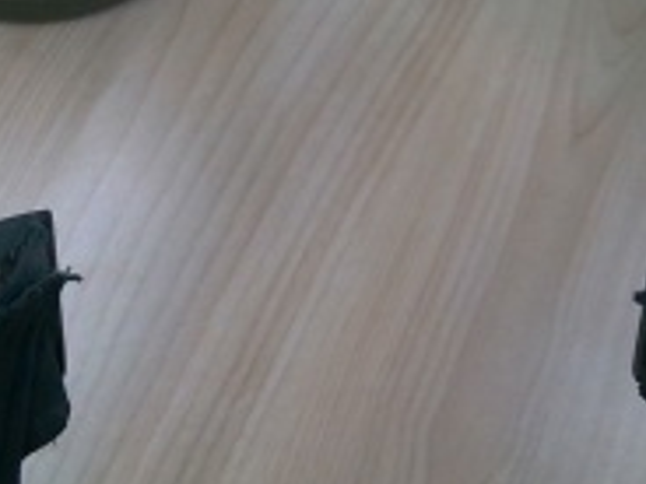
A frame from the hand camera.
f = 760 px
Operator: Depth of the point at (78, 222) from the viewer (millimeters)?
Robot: The point at (78, 222) sits 195 mm from the camera.
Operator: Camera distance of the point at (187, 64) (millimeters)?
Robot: The distance between the lens and the point at (187, 64) is 219 mm.
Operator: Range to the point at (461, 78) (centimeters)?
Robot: The z-distance from the camera to the point at (461, 78) is 24.0 cm.
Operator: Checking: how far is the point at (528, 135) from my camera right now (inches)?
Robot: The point at (528, 135) sits 9.4 in from the camera.
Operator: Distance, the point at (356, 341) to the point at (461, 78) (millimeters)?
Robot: The point at (356, 341) and the point at (461, 78) are 92 mm apart.
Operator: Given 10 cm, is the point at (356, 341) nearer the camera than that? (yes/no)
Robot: No.
